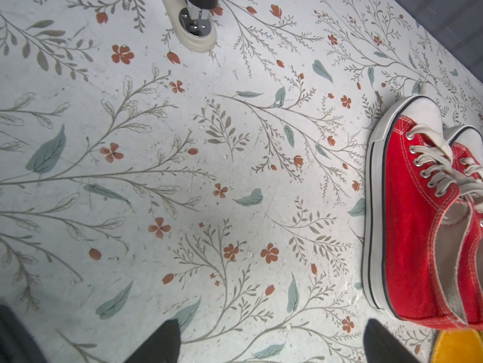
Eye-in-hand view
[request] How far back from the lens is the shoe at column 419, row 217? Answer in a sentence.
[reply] The distance from the camera to the shoe at column 419, row 217 is 21.3 cm.
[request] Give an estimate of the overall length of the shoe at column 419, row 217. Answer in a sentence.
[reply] The real-world length of the shoe at column 419, row 217 comes to approximately 23.8 cm.
